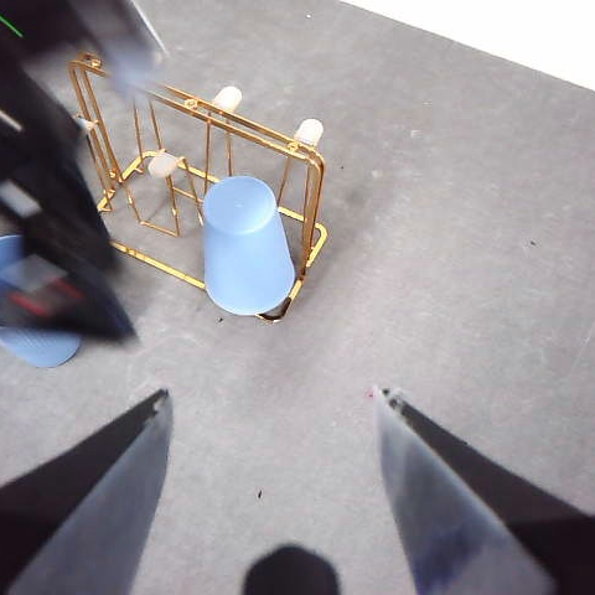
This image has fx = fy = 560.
Query: Along the approach axis only, how far from the fingertips to the rack at column 228, row 97? Measure in cm. Roughly is fine. Reply in plain English.
Result: Along the gripper's pointing direction, the rack at column 228, row 97 lies ahead of the fingertips by 41 centimetres.
Query: How far vertically does the rack at column 228, row 97 sit from the gripper's forward line, in the gripper's own frame? Measure in cm. Roughly is fine. Reply in plain English.
Result: In tool coordinates, the vertical delta from the gripper's pointing axis to the rack at column 228, row 97 is 6 centimetres up.
Query: Give the distance from the end effector fingertips to the racked cup at column 244, row 249. Measure in cm. Roughly is fine. Reply in plain English.
Result: The straight-line distance between the gripper tips and the racked cup at column 244, row 249 is 29 centimetres.
Query: Along the gripper's pointing direction, how far is the fingertip plane from the upright cup at column 32, row 345? Measure in cm. Roughly is fine. Reply in plain English.
Result: Depth-wise, along the approach, the upright cup at column 32, row 345 lies in front of the fingers by 29 centimetres.
